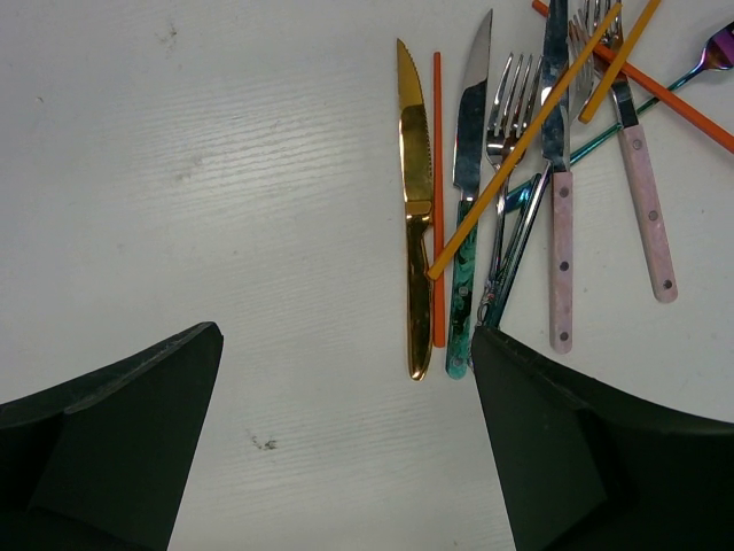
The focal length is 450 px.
1. Would the gripper's fingertips be past the gold knife at (414, 121) after a 12 inches push forward?
1: Yes 2: No
1
2. Given the fingertips' 4 inches straight-line range, does the blue-green knife at (470, 123) lie in range?
1: Yes 2: No
2
3. Does a move to the right take the gripper toward the gold knife at (414, 121)?
1: Yes 2: No
1
